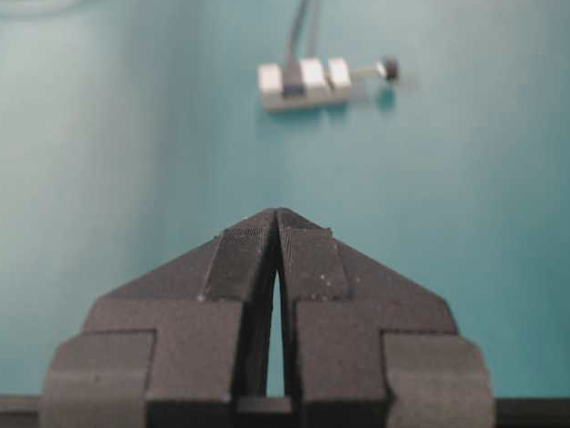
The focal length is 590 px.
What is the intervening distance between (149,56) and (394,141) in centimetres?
23.6

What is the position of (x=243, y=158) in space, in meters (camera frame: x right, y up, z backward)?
(-0.031, 0.042, -0.442)

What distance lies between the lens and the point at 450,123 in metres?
0.45

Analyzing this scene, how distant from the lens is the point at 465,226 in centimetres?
38.8

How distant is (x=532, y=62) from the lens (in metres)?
0.49

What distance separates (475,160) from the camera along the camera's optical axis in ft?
1.40

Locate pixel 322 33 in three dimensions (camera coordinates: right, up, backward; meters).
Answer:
(0.033, 0.162, -0.531)

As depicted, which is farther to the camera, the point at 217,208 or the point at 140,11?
the point at 140,11

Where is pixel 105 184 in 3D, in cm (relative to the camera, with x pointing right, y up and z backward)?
(-13.3, 2.2, -43.6)

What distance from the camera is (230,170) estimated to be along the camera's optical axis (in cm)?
43.5

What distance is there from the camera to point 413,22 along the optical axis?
1.749ft

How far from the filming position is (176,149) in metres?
0.45

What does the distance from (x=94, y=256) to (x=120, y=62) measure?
211 millimetres

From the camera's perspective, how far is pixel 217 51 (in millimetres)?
526

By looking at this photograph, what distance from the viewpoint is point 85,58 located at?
533 mm

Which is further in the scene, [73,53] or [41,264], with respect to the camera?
[73,53]

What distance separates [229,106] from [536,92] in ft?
0.80

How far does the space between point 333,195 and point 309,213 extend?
23 mm

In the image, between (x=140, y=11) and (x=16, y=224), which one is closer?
(x=16, y=224)

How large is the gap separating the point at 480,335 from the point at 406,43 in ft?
0.93

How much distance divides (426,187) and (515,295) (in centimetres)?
10.1
